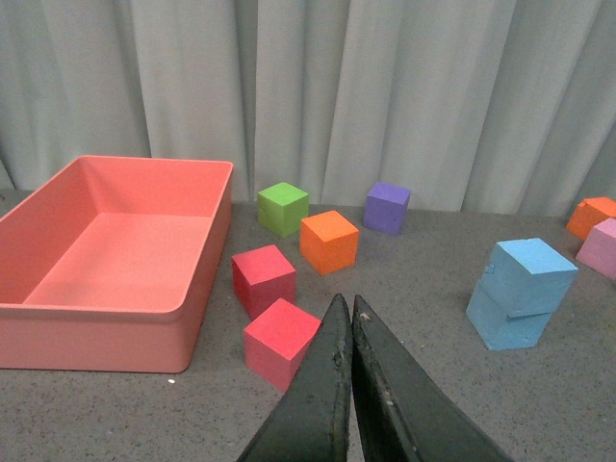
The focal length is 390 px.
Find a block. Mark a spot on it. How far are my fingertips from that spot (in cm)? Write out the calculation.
Where the fingertips would meet: pixel (346, 306), depth ≈ 10.2 cm
Block: pixel (328, 236), depth ≈ 52.3 cm
Forward = object depth − fingertip depth = 52.3 − 10.2 = 42.1 cm
Right of the fingertips ≈ 1.9 cm
Down from the fingertips ≈ -1.9 cm
Total distance = √(forward² + right² + down²) = √(42.1² + 1.9² + (-1.9)²) = 42.2 cm
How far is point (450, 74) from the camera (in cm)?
59.4
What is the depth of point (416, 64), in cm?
59.8
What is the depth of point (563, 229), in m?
0.705
